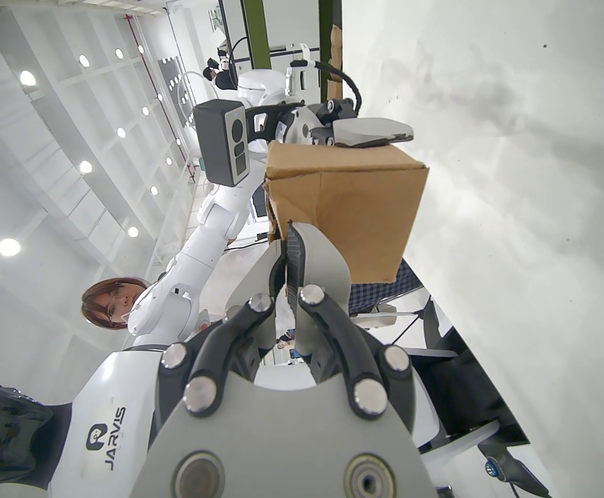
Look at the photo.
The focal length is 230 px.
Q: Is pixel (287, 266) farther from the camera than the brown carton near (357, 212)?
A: No
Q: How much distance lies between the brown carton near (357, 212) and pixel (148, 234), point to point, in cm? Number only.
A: 586.8
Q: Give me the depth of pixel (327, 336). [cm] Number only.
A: 7.7
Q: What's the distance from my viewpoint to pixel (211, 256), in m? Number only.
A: 0.507
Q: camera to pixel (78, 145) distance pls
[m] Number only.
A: 3.717
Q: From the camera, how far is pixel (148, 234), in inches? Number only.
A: 195.7
